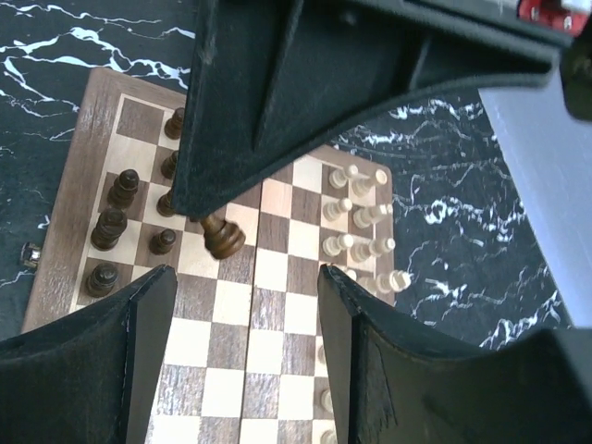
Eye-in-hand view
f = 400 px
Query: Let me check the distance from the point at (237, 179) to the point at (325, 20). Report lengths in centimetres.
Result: ~5.4 centimeters
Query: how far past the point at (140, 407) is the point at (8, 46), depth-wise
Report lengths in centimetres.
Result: ~17.4 centimeters
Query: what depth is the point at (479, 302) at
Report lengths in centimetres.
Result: ~47.1 centimeters
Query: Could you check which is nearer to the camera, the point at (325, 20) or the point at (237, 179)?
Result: The point at (325, 20)
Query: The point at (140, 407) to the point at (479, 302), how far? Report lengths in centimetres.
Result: ~44.6 centimeters
